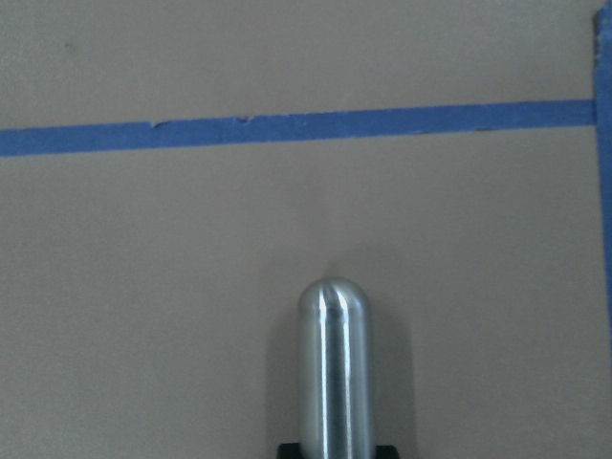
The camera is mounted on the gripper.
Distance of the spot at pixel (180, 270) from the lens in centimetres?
16
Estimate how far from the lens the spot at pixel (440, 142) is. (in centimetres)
16
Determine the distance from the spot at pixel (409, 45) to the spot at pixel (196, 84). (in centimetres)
8
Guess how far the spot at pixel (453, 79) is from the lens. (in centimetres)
16
